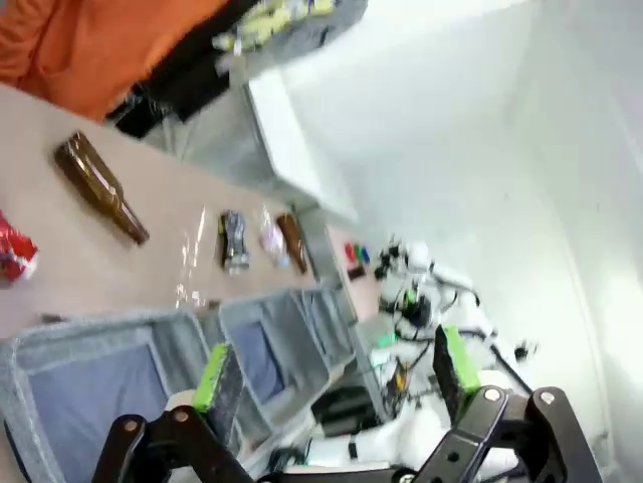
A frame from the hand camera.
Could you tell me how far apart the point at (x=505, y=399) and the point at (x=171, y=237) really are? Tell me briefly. Straight line: 24.4 inches.
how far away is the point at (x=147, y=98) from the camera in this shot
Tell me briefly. 50.8 inches, roughly.
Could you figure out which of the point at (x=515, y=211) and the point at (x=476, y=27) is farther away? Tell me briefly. It's the point at (x=515, y=211).
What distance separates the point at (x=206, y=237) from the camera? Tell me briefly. Roughly 28.4 inches from the viewpoint.
